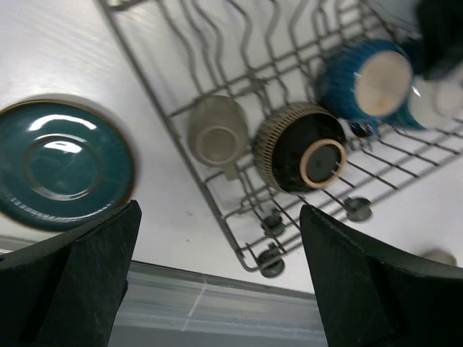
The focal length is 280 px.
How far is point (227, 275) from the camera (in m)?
0.413
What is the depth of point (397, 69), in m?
0.273
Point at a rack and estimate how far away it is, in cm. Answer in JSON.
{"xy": [257, 53], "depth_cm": 30.0}
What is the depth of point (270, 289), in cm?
45.2
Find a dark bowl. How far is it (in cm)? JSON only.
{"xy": [298, 146], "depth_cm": 29.0}
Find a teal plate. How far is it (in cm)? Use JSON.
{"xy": [68, 170], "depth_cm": 28.3}
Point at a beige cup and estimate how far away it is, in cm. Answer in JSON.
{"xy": [218, 126], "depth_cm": 25.5}
